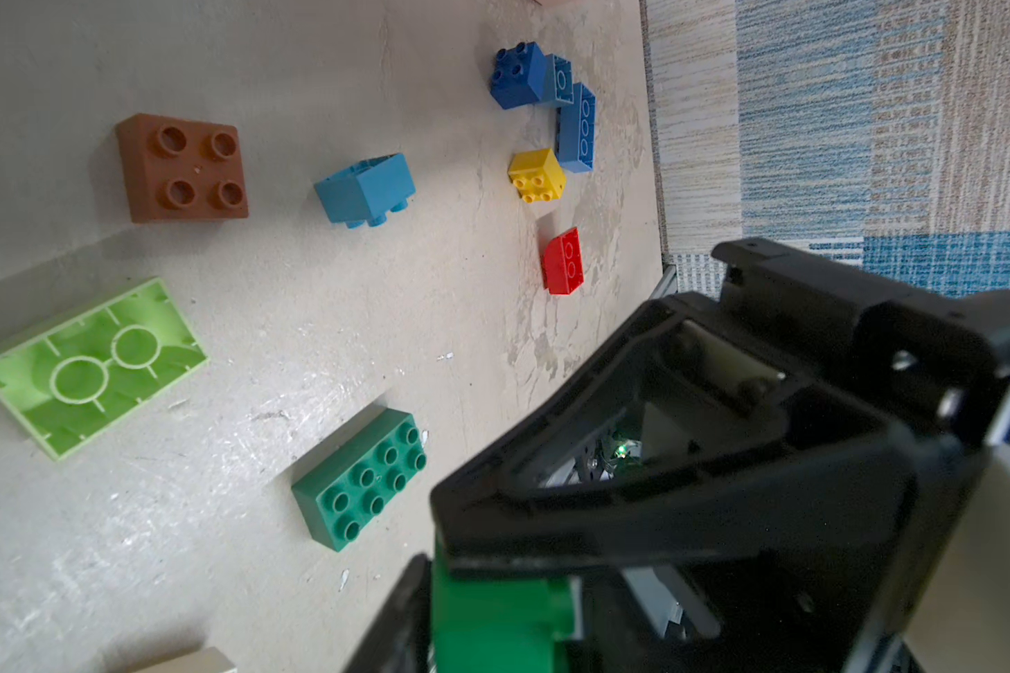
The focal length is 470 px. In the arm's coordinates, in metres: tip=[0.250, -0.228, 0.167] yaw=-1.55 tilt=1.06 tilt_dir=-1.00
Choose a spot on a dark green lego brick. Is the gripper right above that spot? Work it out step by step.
Dark green lego brick: pixel (497, 629)
Spot straight below the gripper: (196, 459)
Offset right in the picture ≈ -0.016 m (as if seen from straight overhead; perspective puts the point's pixel right of the landing spot)
Offset up in the picture ≈ 0.000 m
Picture right, in the arm's axes = (cos(yaw), sin(yaw)) = (cos(-1.55), sin(-1.55)) = (0.021, -1.000)
Picture up, in the arm's axes = (-sin(yaw), cos(yaw)) = (1.000, 0.021)
Move = offset right × picture right + offset up × picture up = -0.016 × (0.021, -1.000) + 0.000 × (1.000, 0.021) = (0.000, 0.016) m
Target = tip + move = (0.250, -0.228) + (0.000, 0.016) = (0.250, -0.212) m
Length of the move = √(0.000² + 0.016²) = 0.016 m
Lined up (within 0.02 m)? 0.016 < 0.02, so yes
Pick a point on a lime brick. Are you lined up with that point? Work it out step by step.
Lime brick: pixel (89, 366)
Spot straight below the gripper: (196, 459)
Offset right in the picture ≈ -0.035 m
Offset up in the picture ≈ 0.037 m
Picture right, in the arm's axes = (cos(yaw), sin(yaw)) = (cos(-1.55), sin(-1.55)) = (0.021, -1.000)
Picture up, in the arm's axes = (-sin(yaw), cos(yaw)) = (1.000, 0.021)
Move = offset right × picture right + offset up × picture up = -0.035 × (0.021, -1.000) + 0.037 × (1.000, 0.021) = (0.036, 0.036) m
Target = tip + move = (0.250, -0.228) + (0.036, 0.036) = (0.286, -0.192) m
Length of the move = √(0.036² + 0.036²) = 0.051 m
Lined up (within 0.02 m)? 0.051 ≥ 0.02, so no
